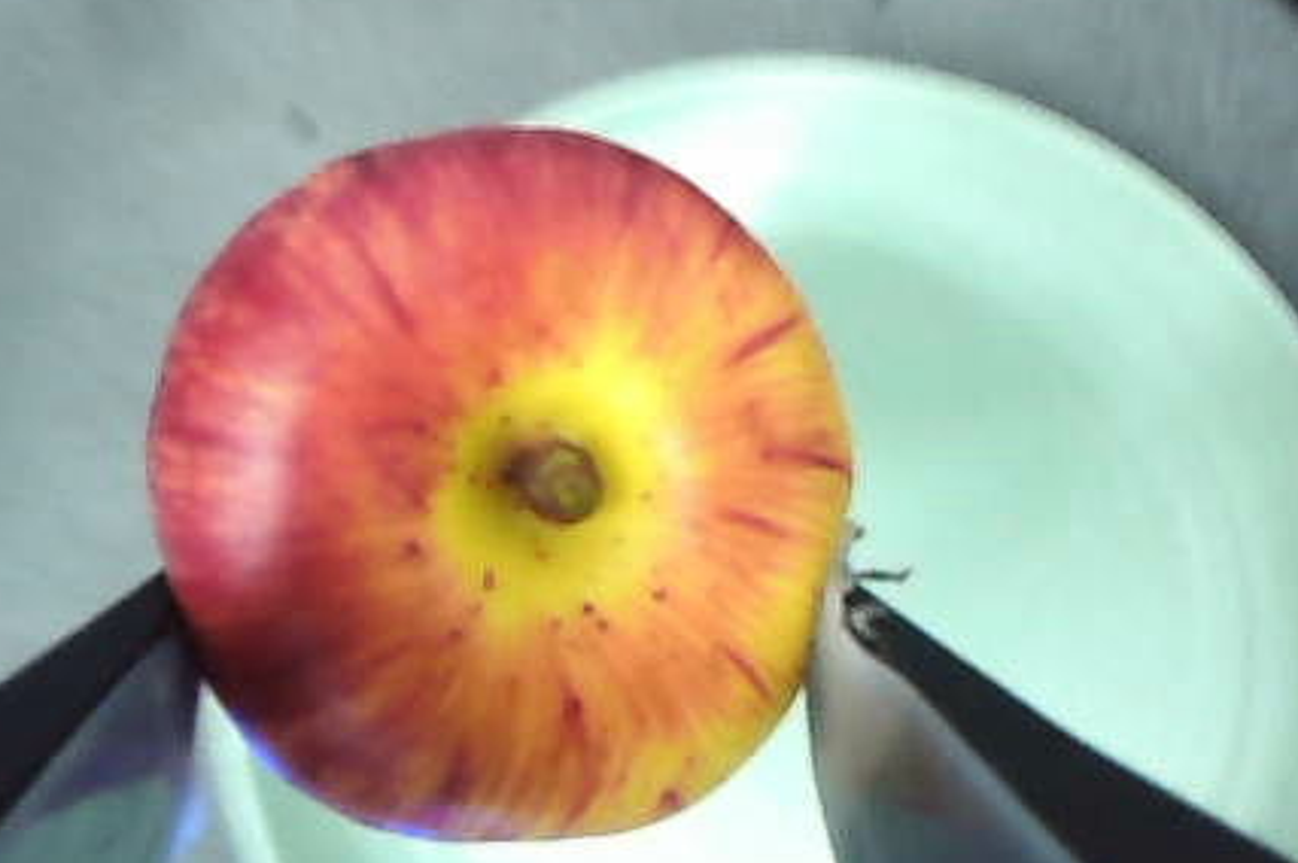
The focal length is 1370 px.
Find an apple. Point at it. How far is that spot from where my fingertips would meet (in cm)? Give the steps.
Where the fingertips would meet: at (509, 603), depth: about 13.4 cm
Apple: at (503, 442), depth: about 11.1 cm
Ahead = object depth - fingertip depth = 11.1 - 13.4 = -2.3 cm
Right of the fingertips: about 0.0 cm
Down from the fingertips: about -1.7 cm
Total distance = sqrt(ahead^2 + right^2 + down^2) = sqrt((-2.3)^2 + 0.0^2 + (-1.7)^2) = 2.9 cm
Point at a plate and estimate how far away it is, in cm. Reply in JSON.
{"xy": [1117, 472], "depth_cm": 25.2}
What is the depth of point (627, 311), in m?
0.114
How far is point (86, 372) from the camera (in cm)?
28.3
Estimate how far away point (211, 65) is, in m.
0.290
